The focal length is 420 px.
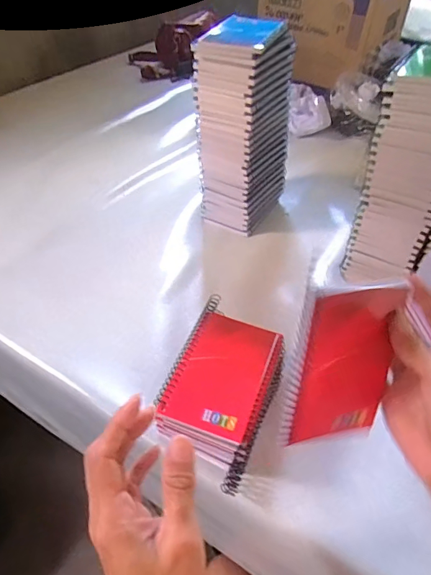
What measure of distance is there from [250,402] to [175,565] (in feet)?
0.56

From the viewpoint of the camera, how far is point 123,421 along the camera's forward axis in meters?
0.25

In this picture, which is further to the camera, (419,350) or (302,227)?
(302,227)

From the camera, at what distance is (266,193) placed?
671mm

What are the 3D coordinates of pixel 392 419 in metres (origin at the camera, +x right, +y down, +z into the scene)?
(0.128, 0.096, 0.304)

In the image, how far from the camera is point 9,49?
1.06m

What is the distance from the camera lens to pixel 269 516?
0.37 meters

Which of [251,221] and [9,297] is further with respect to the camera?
[251,221]

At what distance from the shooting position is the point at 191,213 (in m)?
0.70

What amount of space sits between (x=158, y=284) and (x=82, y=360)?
0.509 ft

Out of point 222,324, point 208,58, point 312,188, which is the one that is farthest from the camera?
point 312,188

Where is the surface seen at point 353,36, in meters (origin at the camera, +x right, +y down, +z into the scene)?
(0.285, -0.518, 0.866)

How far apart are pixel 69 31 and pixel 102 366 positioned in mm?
1087

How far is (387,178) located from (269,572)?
1.493ft

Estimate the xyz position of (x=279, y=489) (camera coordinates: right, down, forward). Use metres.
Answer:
(0.059, 0.188, 0.390)

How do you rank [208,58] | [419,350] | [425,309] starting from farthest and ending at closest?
[208,58] > [425,309] > [419,350]

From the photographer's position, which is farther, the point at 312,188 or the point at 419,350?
the point at 312,188

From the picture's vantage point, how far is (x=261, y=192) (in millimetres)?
650

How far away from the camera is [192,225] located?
68.7 cm

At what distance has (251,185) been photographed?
2.008ft

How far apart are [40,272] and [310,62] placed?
2.418 ft

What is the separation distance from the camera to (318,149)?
858 millimetres

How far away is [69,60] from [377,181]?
1.06 m
